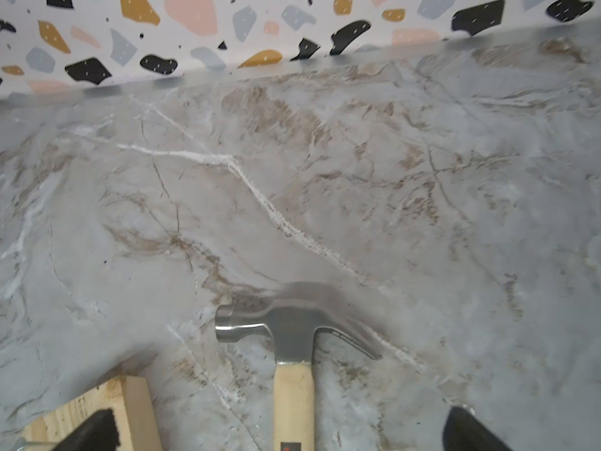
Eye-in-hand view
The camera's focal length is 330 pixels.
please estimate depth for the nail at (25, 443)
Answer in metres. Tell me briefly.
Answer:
I'd say 0.221 m.
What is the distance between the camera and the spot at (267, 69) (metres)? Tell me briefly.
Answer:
Close to 0.432 m.
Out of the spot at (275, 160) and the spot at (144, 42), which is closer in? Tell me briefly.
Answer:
The spot at (275, 160), by the look of it.
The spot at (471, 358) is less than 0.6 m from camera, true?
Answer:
Yes.
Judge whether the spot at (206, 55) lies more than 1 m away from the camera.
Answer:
No.
